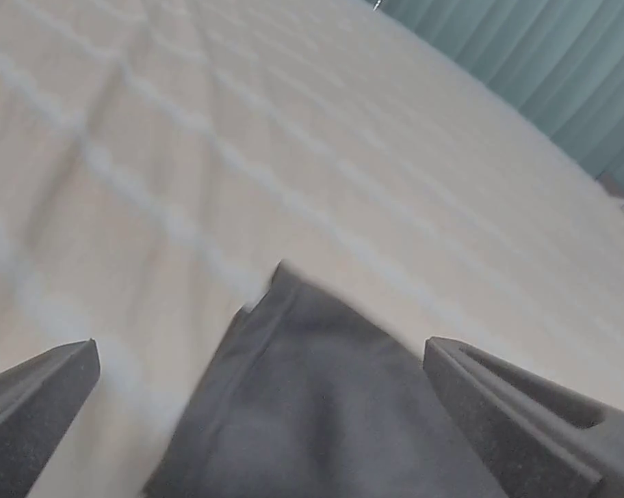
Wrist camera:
Compute the depth of point 115,447 in camera coordinates. Measure in cm. A rough figure will do.
Maybe 11 cm.
Compute the depth of point 118,195 in camera coordinates. Measure in cm. A rough figure will do.
Maybe 17 cm.
Compute the depth of point 339,488 in camera coordinates. Measure in cm. A rough figure will do.
Maybe 13 cm.
Compute the depth of point 421,42 in camera coordinates. Measure in cm. A rough figure will do.
Maybe 98 cm.
Compute the depth of point 276,174 in camera coordinates. Measure in cm. A rough figure will do.
Maybe 24 cm.
Compute the depth of point 301,214 in camera coordinates. Measure in cm. A rough figure will do.
Maybe 24 cm.
